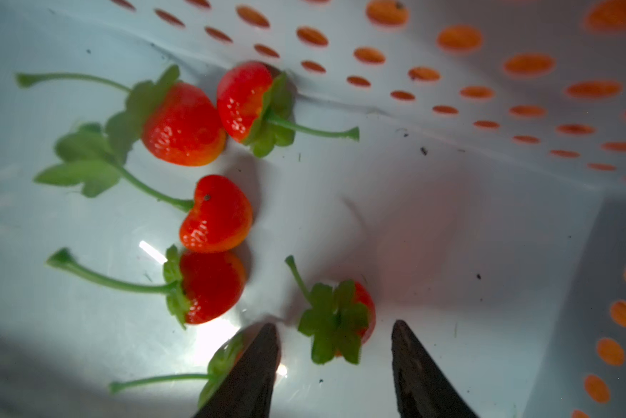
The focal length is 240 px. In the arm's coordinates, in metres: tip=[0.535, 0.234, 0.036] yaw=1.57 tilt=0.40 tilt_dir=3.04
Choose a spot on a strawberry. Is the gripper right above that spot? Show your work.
Strawberry: pixel (205, 278)
Going straight down, the gripper lands at: (338, 337)
Gap right in the picture: about -0.049 m
Gap up in the picture: about 0.023 m
Picture right, in the arm's axes = (cos(yaw), sin(yaw)) = (cos(1.57), sin(1.57)) = (0.001, 1.000)
Picture up, in the arm's axes = (-sin(yaw), cos(yaw)) = (-1.000, 0.001)
Move = gap right * picture right + gap up * picture up = -0.049 * (0.001, 1.000) + 0.023 * (-1.000, 0.001) = (-0.023, -0.049) m
Target = tip + move = (0.535, 0.234) + (-0.023, -0.049) = (0.512, 0.185) m
Length of the move = sqrt((-0.023)^2 + (-0.049)^2) = 0.054 m
Lined up (within 0.02 m)? 0.054 >= 0.02, so no
